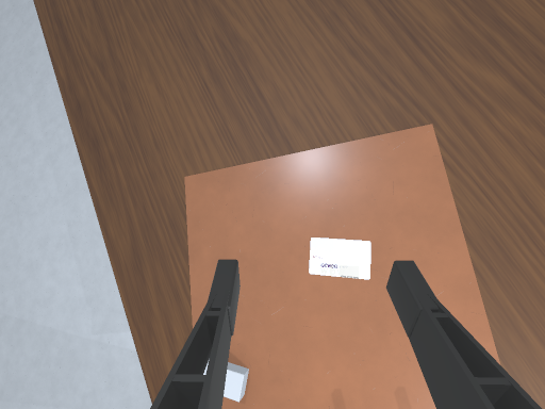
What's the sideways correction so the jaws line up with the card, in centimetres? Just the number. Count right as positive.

7.8

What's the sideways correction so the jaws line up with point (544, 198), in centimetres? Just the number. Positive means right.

33.1

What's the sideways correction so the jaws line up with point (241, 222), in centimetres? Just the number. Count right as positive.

-7.1

